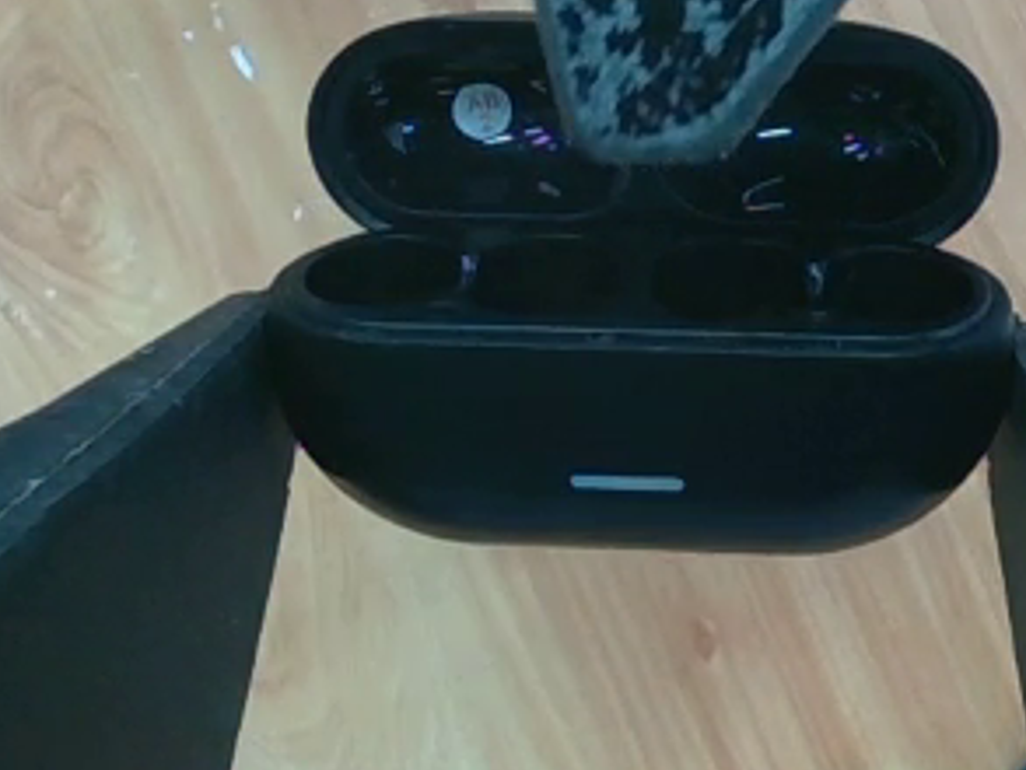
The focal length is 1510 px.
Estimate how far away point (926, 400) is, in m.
0.127
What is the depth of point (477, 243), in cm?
13.8
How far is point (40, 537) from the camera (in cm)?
9.2
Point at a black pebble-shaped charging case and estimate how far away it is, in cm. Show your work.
Location: (607, 355)
Opposite edges: (289, 272), (1007, 294)
Span in pixels = sqrt((1007 - 289)**2 + (294 - 272)**2) = 718 px
Real span ~ 6.4 cm
Depth = focal length * real span / span in pixels = 1510 * 6.4 / 718 = 13.5 cm
